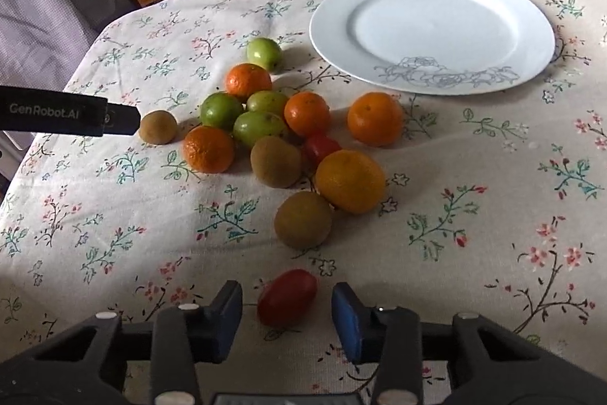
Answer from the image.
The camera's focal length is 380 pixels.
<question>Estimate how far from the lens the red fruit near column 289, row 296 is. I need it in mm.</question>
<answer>164 millimeters</answer>
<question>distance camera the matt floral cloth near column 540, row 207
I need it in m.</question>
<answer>0.167 meters</answer>
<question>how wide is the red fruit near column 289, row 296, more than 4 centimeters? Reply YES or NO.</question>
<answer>NO</answer>
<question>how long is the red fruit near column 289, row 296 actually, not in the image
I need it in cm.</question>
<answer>3.0 centimeters</answer>
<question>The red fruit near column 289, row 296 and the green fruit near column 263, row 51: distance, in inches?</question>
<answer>7.7 inches</answer>
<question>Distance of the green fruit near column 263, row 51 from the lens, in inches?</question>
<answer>10.9 inches</answer>
